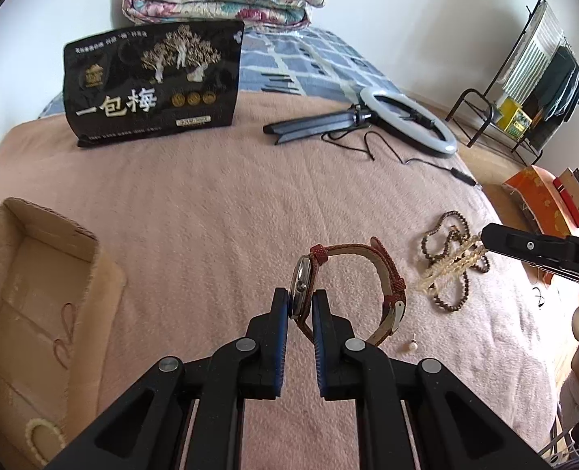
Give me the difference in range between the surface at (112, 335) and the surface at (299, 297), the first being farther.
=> 38 mm
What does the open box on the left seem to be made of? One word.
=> Cardboard
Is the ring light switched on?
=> No, the ring light is not lit.
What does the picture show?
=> A black gripper holds a brown-strapped watch over a pinkish cloth-covered surface, with an open box, a dark packet, a ring light and a beaded string around it.
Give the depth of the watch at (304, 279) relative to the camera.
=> 118 mm
